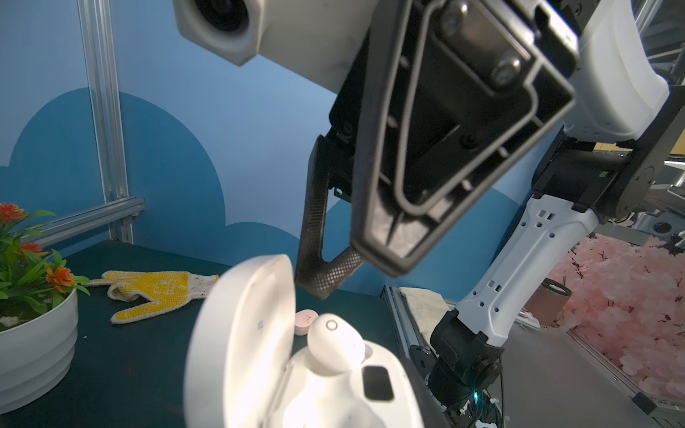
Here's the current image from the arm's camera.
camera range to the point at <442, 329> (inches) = 15.0
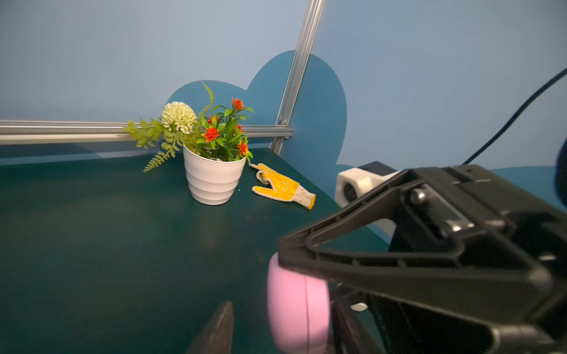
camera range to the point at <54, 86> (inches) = 14.2
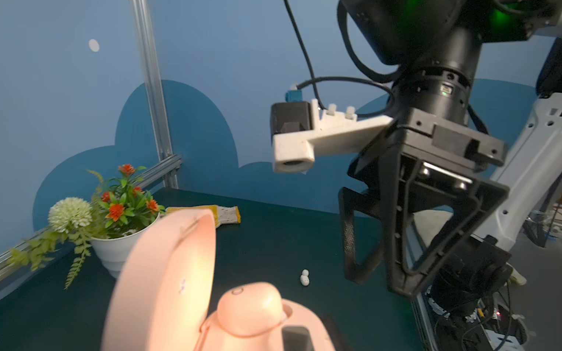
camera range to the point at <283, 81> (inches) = 26.4
